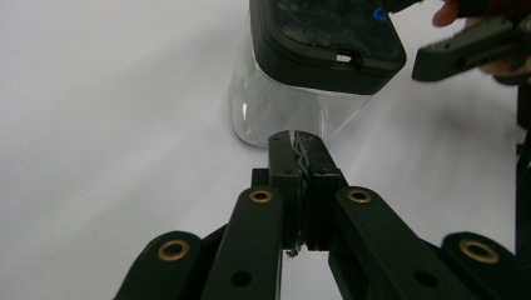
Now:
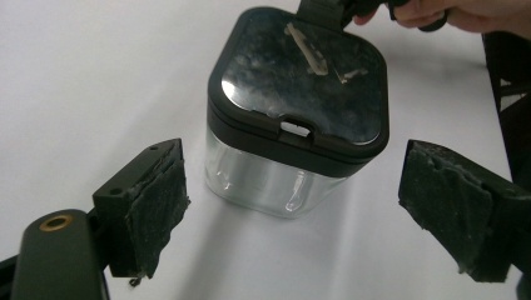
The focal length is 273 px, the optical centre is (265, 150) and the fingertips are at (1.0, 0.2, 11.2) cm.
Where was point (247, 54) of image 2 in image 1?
[284, 1]
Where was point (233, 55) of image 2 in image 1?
[275, 3]
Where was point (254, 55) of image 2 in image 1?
[290, 1]
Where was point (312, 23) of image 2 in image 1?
out of view
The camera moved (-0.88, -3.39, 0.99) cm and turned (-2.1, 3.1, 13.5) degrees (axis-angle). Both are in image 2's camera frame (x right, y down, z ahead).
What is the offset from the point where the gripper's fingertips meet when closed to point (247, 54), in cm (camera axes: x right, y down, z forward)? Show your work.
Match in image 1: (284, 1)
Lens distortion: small
Without the rotation = (284, 1) rotated by (2.1, -3.1, -13.5) degrees = (232, -11)
Shift in y = -11 - 54 = -65 px
Pixels from centre = -11 - 150 = -161 px
Depth = (focal length · move down - pixels from centre · move ahead) / shift = (273 · (-3.39) - (-161) · 0.99) / (-65) = (-925.47 - (-159.39)) / (-65) = -766.08 / (-65) = 11.8 cm
Right of the camera = (x - centre x) · depth / focal length = (247 - 265) · 11.8 / 273 = -0.8 cm
Down from the camera = (y - centre y) · depth / focal length = (54 - 150) · 11.8 / 273 = -4.1 cm
Offset = (right, down, depth) - fingertips = (-0.8, -4.1, 11.8) - (1.0, 0.2, 11.2) = (-1.8, -4.3, 0.6) cm
If I closed now, would that point be between the fingertips? no
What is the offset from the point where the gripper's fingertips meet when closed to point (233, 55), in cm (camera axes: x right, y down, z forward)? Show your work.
Match in image 1: (275, 3)
Lens distortion: small
Without the rotation = (275, 3) rotated by (2.1, -3.1, -13.5) degrees = (224, -7)
Shift in y = -7 - 55 = -62 px
Pixels from centre = -7 - 150 = -157 px
Depth = (focal length · move down - pixels from centre · move ahead) / shift = (273 · (-3.39) - (-157) · 0.99) / (-62) = (-925.47 - (-155.43)) / (-62) = -770.04 / (-62) = 12.4 cm
Right of the camera = (x - centre x) · depth / focal length = (233 - 265) · 12.4 / 273 = -1.5 cm
Down from the camera = (y - centre y) · depth / focal length = (55 - 150) · 12.4 / 273 = -4.3 cm
Offset = (right, down, depth) - fingertips = (-1.5, -4.3, 12.4) - (1.0, 0.2, 11.2) = (-2.5, -4.5, 1.2) cm
If I closed now, would that point be between the fingertips? no
